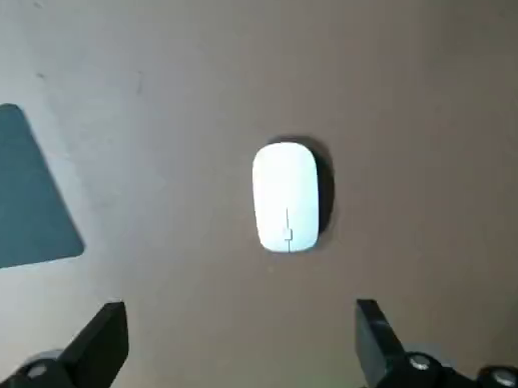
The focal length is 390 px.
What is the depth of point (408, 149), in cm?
36.1
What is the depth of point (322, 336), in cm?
44.6
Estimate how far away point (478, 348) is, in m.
0.45
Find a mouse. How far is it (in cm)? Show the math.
Pixel: (287, 196)
Edge pixels: (253, 197), (319, 197)
Span in pixels = 319 - 253 = 66 px
Actual span ≈ 6.1 cm
Depth = focal length · actual span / span in pixels = 390 · 6.1 / 66 = 36.0 cm
